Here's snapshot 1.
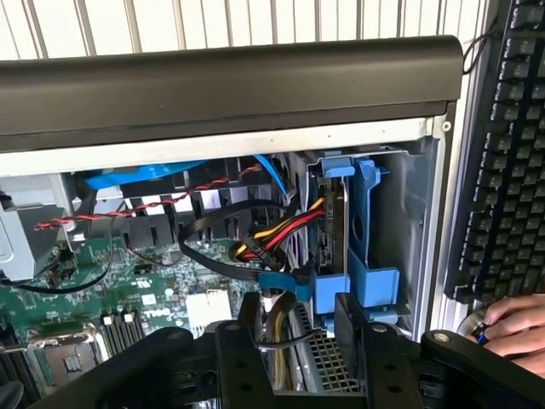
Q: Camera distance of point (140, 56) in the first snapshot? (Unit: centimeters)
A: 15.0 cm.
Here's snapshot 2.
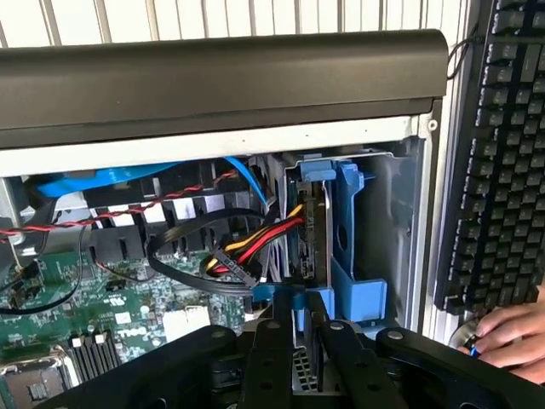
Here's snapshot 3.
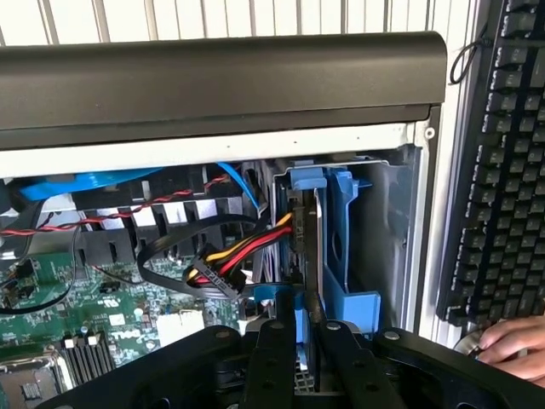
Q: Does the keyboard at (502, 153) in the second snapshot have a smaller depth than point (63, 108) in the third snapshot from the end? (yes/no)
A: No.
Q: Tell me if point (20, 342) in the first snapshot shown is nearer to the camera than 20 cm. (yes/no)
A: No.
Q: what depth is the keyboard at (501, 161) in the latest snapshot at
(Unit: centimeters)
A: 31.1 cm.
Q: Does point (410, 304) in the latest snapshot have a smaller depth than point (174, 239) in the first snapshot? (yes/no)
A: Yes.
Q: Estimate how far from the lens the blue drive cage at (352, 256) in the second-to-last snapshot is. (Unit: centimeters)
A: 21.8 cm.
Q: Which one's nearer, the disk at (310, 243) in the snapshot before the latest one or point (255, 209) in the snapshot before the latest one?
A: The disk at (310, 243) in the snapshot before the latest one.
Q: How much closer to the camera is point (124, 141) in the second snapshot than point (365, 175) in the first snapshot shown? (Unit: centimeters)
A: 7.0 cm.
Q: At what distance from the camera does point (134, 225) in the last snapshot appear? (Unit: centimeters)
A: 22.4 cm.
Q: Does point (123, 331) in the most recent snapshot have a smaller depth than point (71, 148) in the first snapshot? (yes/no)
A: No.
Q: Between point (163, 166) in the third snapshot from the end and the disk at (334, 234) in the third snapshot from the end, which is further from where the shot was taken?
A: The disk at (334, 234) in the third snapshot from the end.
